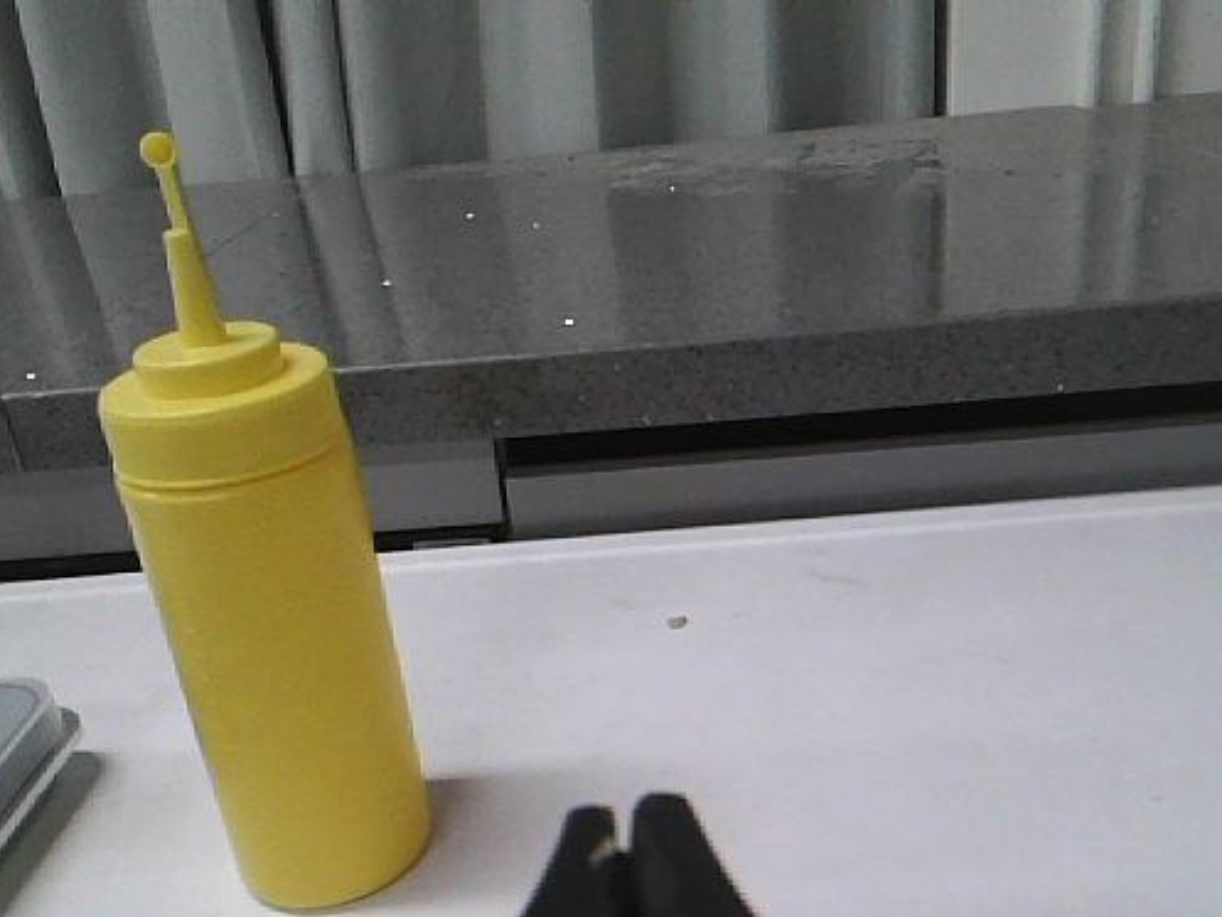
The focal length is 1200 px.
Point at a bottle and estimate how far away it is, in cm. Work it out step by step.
Location: (237, 478)
Opposite edges: (139, 547), (359, 486)
Span in pixels = √((359 - 139)² + (547 - 486)²) = 228 px
Real span ≈ 5.9 cm
Distance from the camera = focal length · real span / span in pixels = 1200 · 5.9 / 228 = 31.1 cm
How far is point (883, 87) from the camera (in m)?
1.067
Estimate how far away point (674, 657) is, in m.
0.480
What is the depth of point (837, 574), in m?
0.529
